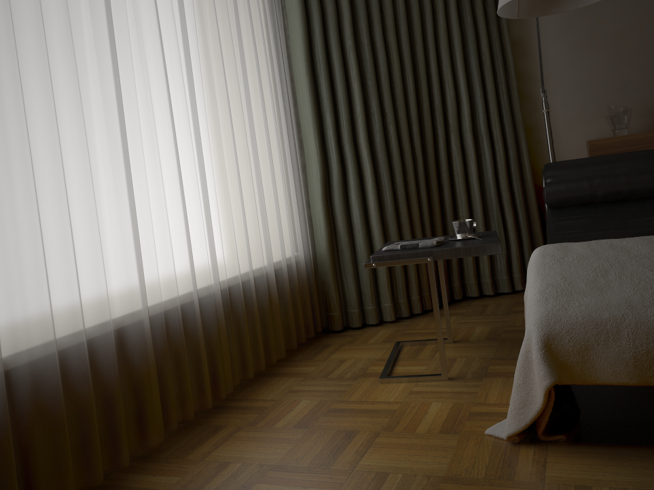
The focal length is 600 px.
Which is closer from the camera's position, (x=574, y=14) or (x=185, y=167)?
(x=185, y=167)

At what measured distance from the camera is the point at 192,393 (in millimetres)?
2328

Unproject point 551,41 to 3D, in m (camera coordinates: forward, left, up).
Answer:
(3.91, -1.50, 1.36)

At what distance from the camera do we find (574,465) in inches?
64.8

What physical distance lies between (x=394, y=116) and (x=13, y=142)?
7.50ft

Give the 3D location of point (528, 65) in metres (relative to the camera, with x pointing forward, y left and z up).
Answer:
(3.99, -1.37, 1.22)

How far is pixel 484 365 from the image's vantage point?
2.55m

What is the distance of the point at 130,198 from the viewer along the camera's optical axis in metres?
2.03

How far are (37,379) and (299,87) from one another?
2.16m

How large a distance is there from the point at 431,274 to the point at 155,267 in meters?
1.06

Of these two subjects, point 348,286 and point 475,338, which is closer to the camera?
point 475,338

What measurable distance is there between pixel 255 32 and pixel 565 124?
2.19 m

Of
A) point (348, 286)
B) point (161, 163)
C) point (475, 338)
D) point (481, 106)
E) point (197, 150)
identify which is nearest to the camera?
point (161, 163)

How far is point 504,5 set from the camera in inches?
92.5

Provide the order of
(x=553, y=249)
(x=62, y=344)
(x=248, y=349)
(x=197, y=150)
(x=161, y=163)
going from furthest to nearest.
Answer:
(x=248, y=349) → (x=197, y=150) → (x=161, y=163) → (x=553, y=249) → (x=62, y=344)

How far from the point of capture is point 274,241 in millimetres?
3012

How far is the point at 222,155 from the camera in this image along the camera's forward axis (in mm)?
2581

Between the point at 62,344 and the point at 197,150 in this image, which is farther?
the point at 197,150

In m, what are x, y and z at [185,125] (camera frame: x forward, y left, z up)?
(2.35, 0.56, 0.47)

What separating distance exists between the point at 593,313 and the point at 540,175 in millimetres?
2538

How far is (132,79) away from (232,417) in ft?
4.29

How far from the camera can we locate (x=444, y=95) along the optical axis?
3.70m

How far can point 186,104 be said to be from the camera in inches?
92.4
